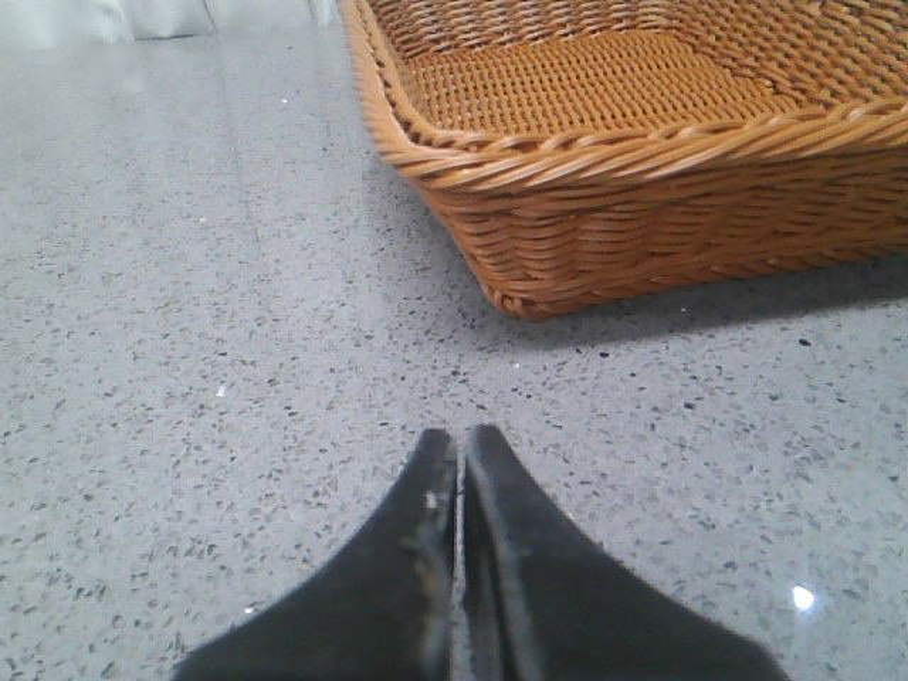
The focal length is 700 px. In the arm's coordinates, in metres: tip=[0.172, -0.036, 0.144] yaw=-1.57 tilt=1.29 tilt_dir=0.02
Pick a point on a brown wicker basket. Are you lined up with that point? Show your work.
Brown wicker basket: at (623, 186)
Where the gripper would land if lowered vertically: (456, 638)
Gap right in the image ≈ 0.042 m
Gap up in the image ≈ 0.084 m
Image right, in the arm's axes = (cos(yaw), sin(yaw)) = (cos(-1.57), sin(-1.57)) = (0.001, -1.000)
Image up, in the arm's axes = (-sin(yaw), cos(yaw)) = (1.000, 0.001)
Move = gap right × image right + gap up × image up = 0.042 × (0.001, -1.000) + 0.084 × (1.000, 0.001) = (0.084, -0.042) m
Goal = tip + move = (0.172, -0.036) + (0.084, -0.042) = (0.256, -0.078) m
Distance to move = √(0.084² + (-0.042)²) = 0.094 m
Lined up (within 0.02 m)? 0.094 ≥ 0.02, so no
